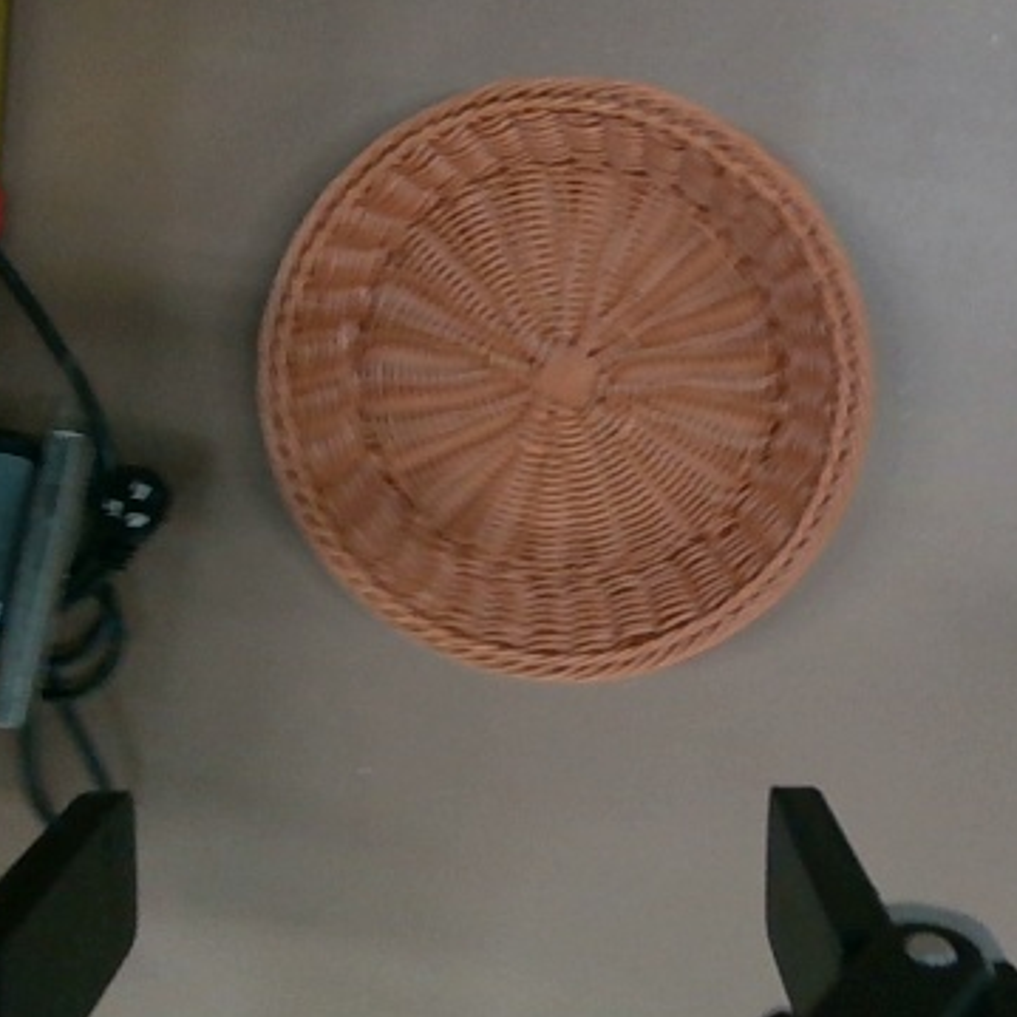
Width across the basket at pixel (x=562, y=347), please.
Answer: 29.1 centimeters
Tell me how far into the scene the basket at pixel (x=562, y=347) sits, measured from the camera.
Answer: 56.2 centimeters
